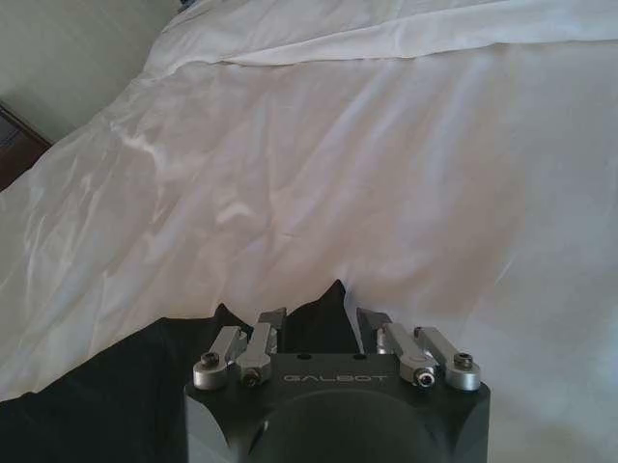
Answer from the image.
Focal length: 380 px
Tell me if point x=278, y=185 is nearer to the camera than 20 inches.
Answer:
yes
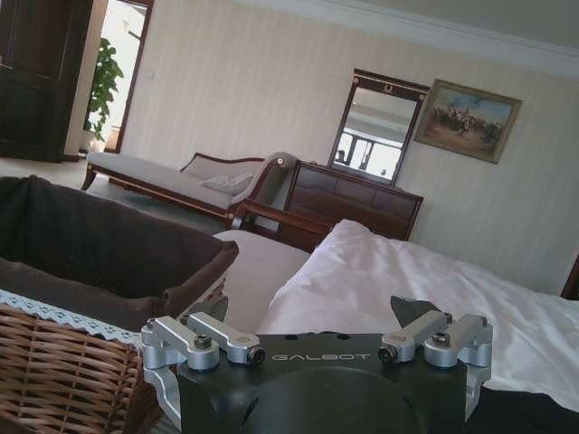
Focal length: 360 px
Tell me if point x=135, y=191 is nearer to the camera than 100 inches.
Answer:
no
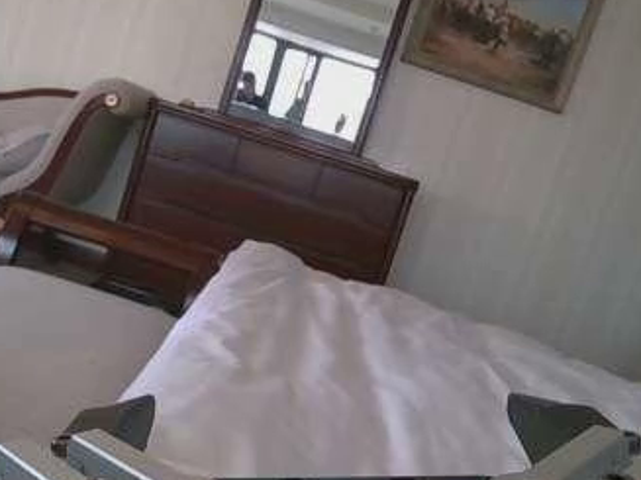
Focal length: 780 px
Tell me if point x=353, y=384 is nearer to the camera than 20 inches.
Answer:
no
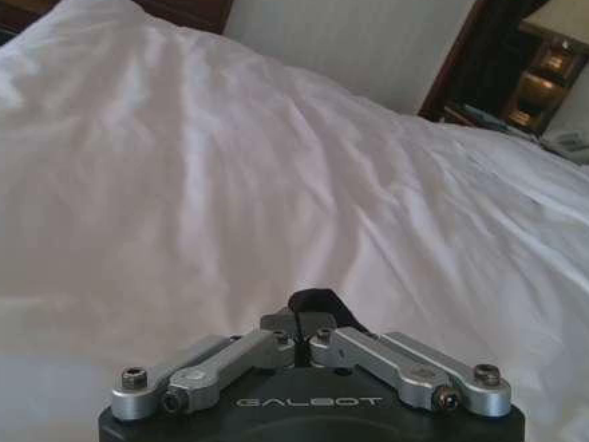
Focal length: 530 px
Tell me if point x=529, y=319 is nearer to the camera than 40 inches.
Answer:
yes
